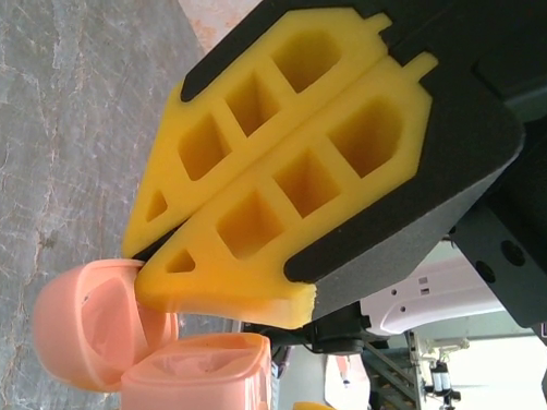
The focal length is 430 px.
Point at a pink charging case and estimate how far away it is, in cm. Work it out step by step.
Pixel: (93, 333)
Endpoints: (41, 363), (135, 302)
Span in the image = √((135 − 41)² + (363 − 302)²) = 112 px
Actual span ≈ 1.9 cm
Depth = focal length × actual span / span in the image = 430 × 1.9 / 112 = 7.3 cm
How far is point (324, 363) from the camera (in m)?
0.777
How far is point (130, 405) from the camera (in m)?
0.061
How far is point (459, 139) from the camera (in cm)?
6.1
